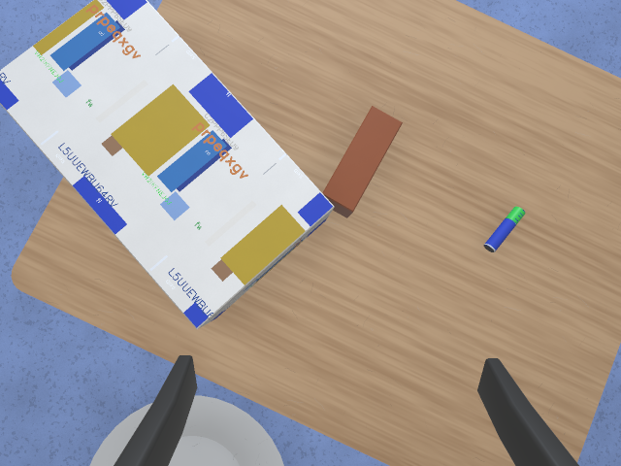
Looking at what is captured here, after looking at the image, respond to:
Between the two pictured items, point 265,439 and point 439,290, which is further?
point 439,290

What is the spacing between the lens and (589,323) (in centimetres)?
34.7

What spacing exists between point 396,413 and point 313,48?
31.9 centimetres

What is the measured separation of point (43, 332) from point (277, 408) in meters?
0.197

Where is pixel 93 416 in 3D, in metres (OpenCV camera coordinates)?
(-0.171, 0.145, 0.320)

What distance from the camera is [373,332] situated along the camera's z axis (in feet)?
1.107

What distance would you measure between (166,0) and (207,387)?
1.094 feet

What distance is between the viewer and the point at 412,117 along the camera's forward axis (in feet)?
1.177

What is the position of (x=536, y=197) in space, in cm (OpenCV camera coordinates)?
(19.8, -3.1, 35.7)

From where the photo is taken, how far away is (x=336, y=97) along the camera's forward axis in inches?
14.06

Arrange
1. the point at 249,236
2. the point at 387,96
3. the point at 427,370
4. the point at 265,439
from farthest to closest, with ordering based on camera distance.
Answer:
the point at 387,96, the point at 427,370, the point at 265,439, the point at 249,236

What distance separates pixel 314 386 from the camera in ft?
1.084

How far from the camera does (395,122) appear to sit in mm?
321

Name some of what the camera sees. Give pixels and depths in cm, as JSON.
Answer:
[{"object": "box", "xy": [162, 153], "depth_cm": 27.1}, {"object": "block", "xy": [361, 161], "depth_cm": 31.6}, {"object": "battery", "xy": [505, 229], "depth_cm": 34.1}]

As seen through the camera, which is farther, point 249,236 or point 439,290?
point 439,290

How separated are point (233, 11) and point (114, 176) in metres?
0.194

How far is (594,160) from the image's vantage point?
0.363 meters

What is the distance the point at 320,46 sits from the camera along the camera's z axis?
0.361 metres
